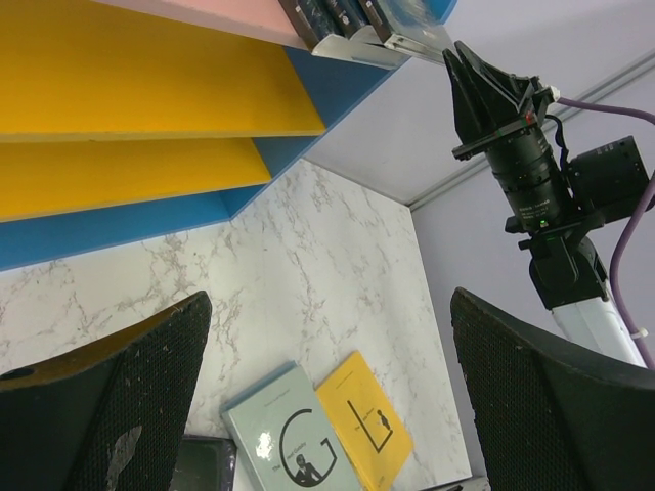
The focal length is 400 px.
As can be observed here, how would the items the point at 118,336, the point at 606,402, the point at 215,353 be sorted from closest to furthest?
1. the point at 606,402
2. the point at 118,336
3. the point at 215,353

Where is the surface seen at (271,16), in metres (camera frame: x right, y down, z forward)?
(-0.048, -0.179, 0.309)

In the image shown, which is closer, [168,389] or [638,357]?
[168,389]

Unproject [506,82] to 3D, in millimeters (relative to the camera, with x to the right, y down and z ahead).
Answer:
(157, -149, 361)

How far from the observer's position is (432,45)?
1.149 feet

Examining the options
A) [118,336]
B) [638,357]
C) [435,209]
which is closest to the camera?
[118,336]

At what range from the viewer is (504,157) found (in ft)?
1.26

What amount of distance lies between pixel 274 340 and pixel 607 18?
0.84 m

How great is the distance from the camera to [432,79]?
801 millimetres

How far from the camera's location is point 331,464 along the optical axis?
60.6 cm

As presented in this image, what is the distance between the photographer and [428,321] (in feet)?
3.30

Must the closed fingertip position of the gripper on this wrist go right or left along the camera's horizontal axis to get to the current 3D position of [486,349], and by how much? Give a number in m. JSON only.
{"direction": "right", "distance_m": 0.046}

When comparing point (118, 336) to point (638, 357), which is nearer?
point (118, 336)

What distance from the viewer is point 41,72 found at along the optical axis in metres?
0.30

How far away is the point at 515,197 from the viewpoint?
0.41 meters

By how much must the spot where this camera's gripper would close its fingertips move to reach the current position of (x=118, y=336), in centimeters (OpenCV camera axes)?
(-5.3, 0.4, -4.9)

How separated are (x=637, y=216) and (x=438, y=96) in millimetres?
573

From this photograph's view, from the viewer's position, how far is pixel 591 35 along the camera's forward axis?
2.496 feet

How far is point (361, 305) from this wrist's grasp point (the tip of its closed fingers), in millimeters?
723

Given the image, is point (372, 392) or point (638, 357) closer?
point (638, 357)

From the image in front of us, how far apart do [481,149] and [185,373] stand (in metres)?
0.34

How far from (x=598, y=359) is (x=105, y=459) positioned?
10.5 centimetres

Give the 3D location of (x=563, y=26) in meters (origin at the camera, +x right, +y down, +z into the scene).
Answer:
(0.426, -0.409, 0.733)

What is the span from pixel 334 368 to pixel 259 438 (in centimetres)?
21.7

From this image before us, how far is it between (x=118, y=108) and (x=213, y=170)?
0.22 meters

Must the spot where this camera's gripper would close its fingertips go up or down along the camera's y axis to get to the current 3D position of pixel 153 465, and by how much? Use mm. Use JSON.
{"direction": "down", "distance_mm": 38}

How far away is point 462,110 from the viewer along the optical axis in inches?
14.44
